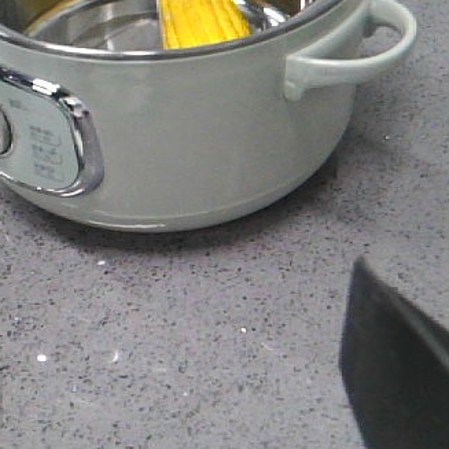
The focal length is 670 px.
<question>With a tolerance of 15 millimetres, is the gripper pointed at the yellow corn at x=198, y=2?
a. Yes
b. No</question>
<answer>b</answer>
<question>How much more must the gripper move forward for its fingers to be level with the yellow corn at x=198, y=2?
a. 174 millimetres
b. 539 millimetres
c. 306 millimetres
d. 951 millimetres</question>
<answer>c</answer>
